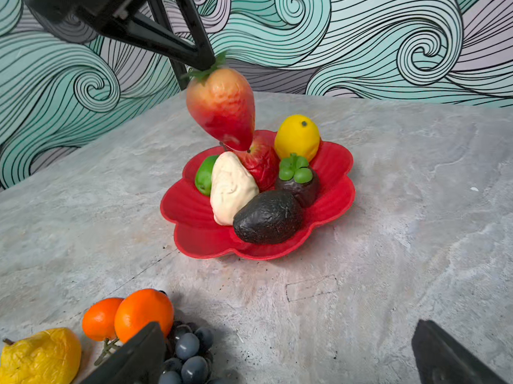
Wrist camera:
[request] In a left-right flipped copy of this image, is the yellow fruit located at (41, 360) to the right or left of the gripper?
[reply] right
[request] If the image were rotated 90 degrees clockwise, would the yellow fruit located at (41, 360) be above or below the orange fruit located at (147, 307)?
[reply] above
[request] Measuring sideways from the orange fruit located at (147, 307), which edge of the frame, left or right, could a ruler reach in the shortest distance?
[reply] left
